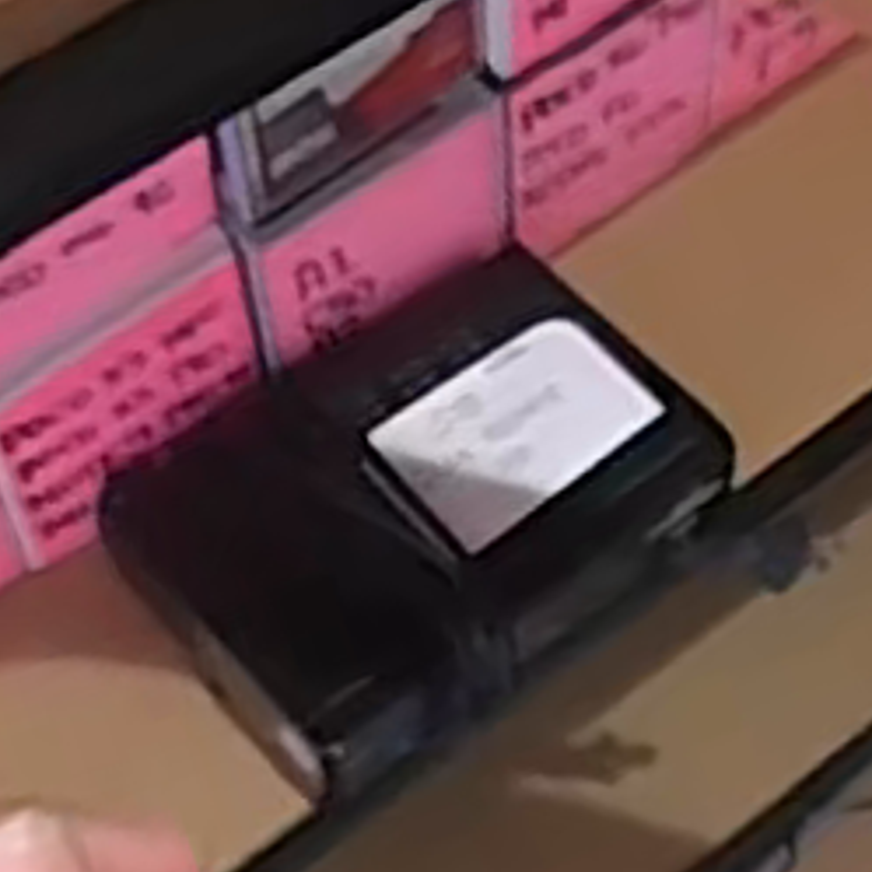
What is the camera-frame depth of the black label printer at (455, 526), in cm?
70.5
